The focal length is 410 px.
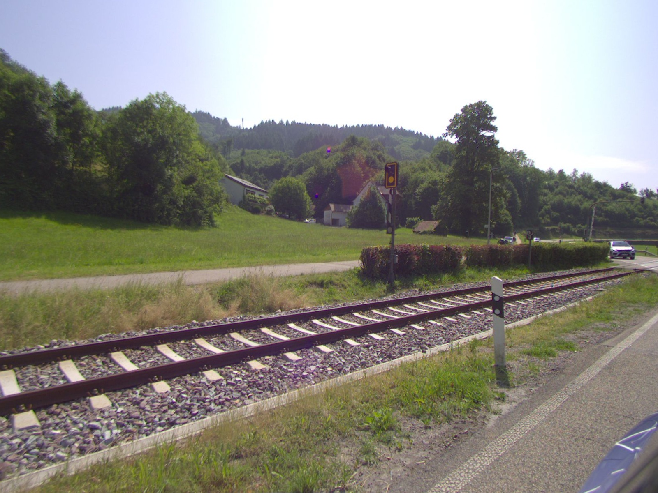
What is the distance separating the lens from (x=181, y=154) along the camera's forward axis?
159 feet

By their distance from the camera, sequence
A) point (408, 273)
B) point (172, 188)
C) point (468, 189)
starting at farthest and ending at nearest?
point (468, 189), point (172, 188), point (408, 273)

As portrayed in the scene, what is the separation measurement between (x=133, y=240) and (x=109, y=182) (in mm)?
20348

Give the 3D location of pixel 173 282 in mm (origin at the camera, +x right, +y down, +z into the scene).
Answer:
(-3813, 841, 9745)

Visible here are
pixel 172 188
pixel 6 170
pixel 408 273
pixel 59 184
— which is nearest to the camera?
pixel 408 273

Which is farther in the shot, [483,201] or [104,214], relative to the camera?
[483,201]

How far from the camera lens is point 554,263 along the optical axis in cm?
2635

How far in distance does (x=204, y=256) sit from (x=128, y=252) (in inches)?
162

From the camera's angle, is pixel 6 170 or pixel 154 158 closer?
pixel 6 170

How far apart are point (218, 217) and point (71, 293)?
61029 millimetres

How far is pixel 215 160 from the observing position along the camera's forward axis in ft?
177

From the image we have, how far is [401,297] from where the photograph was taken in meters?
10.8

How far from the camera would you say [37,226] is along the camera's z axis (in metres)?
33.3

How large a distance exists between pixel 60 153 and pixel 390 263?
38931 mm

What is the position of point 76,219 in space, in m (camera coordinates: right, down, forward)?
(-25.40, -2.63, 39.42)

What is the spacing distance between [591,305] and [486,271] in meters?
9.21

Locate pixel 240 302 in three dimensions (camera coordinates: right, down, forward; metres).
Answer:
(-2.25, 1.36, 10.26)

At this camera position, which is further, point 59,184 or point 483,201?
point 483,201

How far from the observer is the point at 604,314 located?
900 centimetres

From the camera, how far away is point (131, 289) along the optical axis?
890 cm

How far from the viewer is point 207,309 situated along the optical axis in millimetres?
8562

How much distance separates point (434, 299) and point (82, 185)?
4323cm

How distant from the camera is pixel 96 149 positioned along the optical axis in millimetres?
53716
